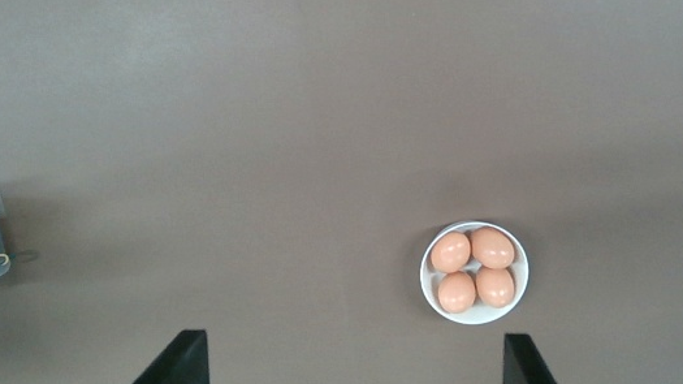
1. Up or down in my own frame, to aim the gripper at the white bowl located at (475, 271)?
down
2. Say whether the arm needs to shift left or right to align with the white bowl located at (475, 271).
right
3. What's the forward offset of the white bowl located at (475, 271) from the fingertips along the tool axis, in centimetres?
39.2
